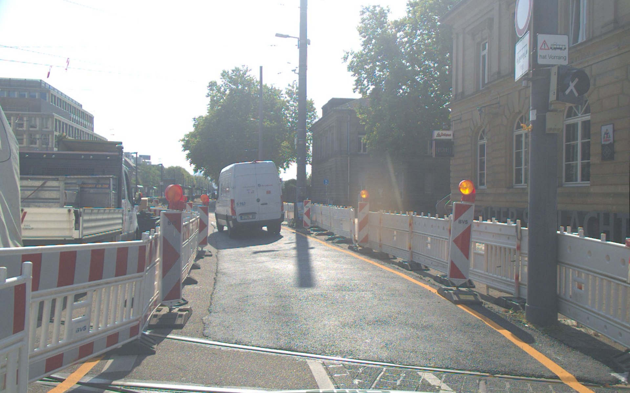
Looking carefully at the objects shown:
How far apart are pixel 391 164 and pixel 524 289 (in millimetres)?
48474

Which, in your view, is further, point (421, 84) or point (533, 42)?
point (421, 84)

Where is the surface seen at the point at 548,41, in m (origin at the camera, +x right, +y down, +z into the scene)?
(2.63, -1.67, 6.10)

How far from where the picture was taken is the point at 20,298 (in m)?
2.98

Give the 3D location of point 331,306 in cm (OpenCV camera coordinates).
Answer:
(15, 141, 695)

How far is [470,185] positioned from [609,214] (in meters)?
10.5

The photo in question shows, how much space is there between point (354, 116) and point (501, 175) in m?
34.1

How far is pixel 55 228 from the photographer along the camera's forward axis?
23.7ft

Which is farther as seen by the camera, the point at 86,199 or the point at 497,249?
the point at 86,199

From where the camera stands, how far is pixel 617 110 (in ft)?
49.6

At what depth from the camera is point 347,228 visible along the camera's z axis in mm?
17798

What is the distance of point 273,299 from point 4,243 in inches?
134

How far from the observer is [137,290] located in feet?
16.6

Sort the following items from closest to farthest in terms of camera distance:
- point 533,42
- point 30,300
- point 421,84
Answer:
point 30,300 < point 533,42 < point 421,84

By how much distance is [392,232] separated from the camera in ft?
41.2

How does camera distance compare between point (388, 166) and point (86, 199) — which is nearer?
point (86, 199)

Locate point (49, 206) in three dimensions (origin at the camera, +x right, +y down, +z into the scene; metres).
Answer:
(-4.19, 0.20, 8.19)

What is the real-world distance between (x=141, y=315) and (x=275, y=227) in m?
14.7

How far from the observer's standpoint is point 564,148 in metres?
18.0

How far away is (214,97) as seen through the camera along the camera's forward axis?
73.1 meters

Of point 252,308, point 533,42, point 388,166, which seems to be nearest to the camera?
point 533,42

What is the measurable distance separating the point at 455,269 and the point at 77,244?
5.23m

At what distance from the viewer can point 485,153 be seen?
24.6m
